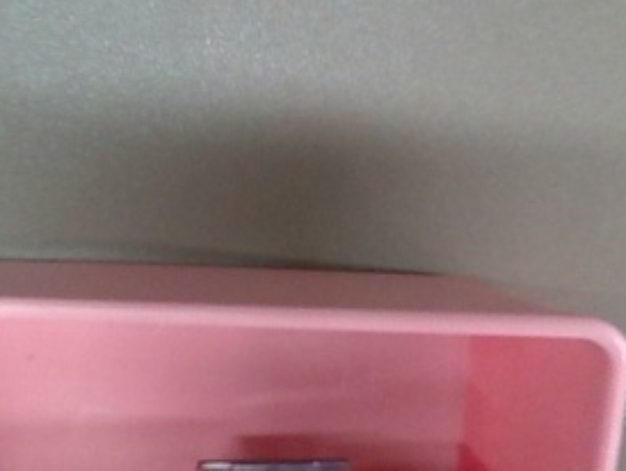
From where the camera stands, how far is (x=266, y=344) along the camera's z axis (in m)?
0.209

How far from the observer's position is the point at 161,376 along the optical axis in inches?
8.19

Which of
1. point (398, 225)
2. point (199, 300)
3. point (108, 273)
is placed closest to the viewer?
point (199, 300)

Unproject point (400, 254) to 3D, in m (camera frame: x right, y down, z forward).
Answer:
(0.021, 0.005, 0.210)

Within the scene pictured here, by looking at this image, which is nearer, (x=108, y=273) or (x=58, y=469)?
(x=108, y=273)

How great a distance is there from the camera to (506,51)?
0.669 feet

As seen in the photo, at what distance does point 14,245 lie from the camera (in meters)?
0.202

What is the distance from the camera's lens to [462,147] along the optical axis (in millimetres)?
206

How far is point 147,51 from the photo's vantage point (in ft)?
0.648

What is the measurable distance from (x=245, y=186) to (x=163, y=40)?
3.6cm

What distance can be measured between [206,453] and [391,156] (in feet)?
0.275

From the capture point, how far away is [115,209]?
20.2 centimetres

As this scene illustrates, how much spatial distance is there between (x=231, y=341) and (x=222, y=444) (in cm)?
2.6

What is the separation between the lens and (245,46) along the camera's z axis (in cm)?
19.9

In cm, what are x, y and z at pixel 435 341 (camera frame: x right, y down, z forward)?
(2.9, 2.6, 21.2)

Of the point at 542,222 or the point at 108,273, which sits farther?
the point at 542,222

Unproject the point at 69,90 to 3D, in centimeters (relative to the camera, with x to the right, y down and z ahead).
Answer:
(-5.3, -3.2, 19.7)

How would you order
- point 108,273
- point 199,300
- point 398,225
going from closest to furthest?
point 199,300, point 108,273, point 398,225

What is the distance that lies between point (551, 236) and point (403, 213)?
3.6cm

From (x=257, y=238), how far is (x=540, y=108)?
0.071 meters

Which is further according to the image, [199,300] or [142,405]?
[142,405]

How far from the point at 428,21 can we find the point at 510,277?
0.204 feet

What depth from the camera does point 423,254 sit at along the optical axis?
0.210 metres
